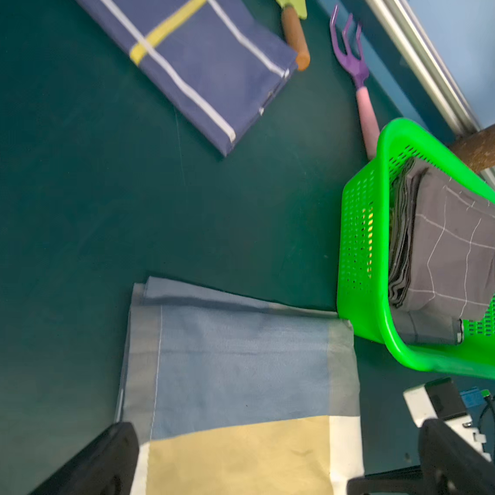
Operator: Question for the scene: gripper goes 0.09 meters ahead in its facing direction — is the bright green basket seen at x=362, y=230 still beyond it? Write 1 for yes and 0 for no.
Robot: 1
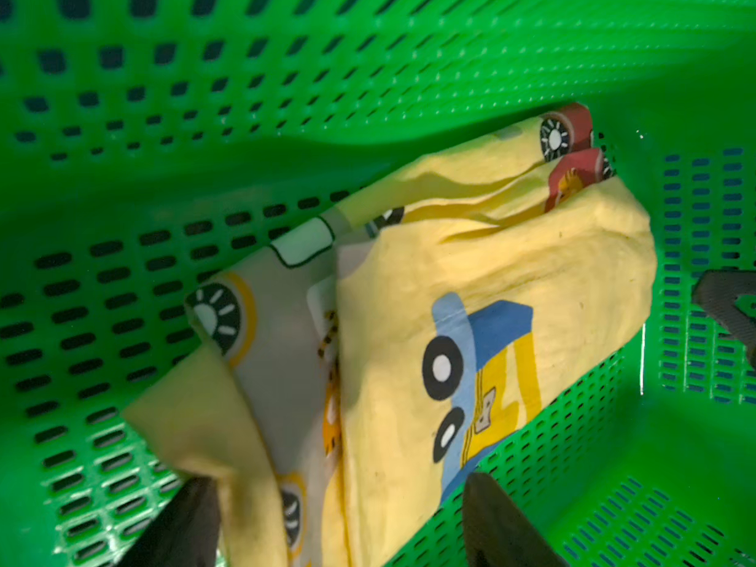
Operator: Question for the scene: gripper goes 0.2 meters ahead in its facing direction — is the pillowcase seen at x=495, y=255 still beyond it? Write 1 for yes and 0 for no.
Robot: 0
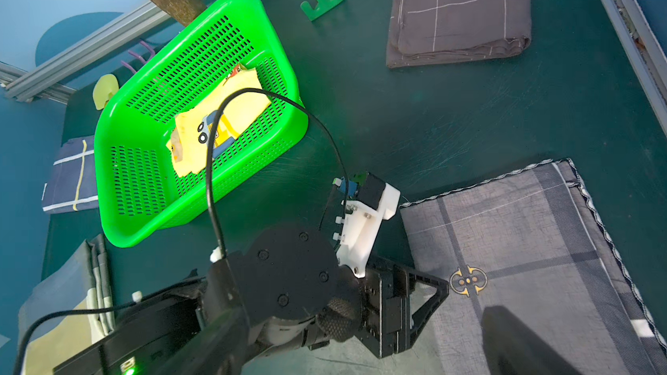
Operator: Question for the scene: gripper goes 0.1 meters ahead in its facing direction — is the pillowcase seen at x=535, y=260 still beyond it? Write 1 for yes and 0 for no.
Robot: 1
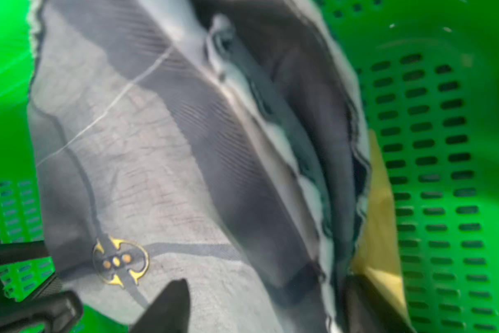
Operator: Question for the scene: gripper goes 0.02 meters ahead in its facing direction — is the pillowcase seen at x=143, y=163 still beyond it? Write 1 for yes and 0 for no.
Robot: 1
